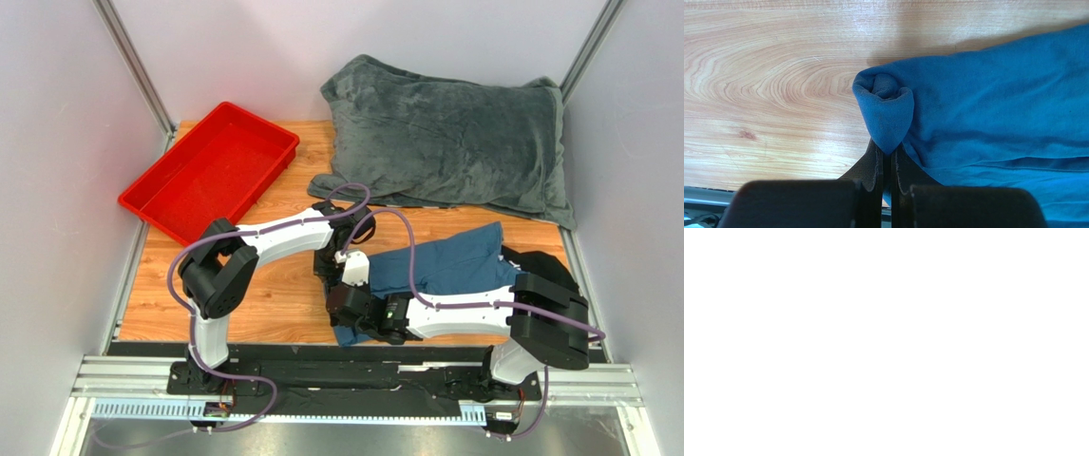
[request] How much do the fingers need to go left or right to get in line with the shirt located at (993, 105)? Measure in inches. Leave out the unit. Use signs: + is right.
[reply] 2.8
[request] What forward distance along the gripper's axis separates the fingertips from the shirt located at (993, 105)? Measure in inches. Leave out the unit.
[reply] 0.6
